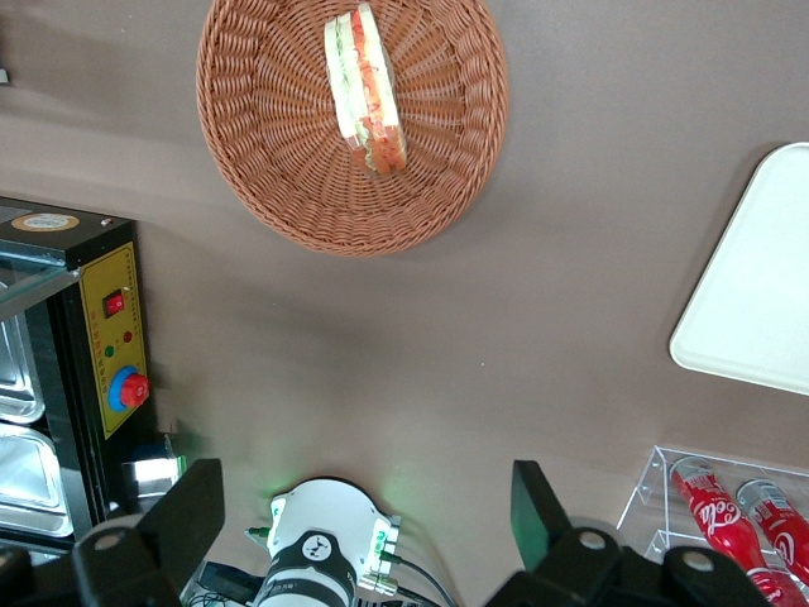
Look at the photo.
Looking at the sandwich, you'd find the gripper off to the right in this shot.
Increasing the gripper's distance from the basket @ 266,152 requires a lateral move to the right.
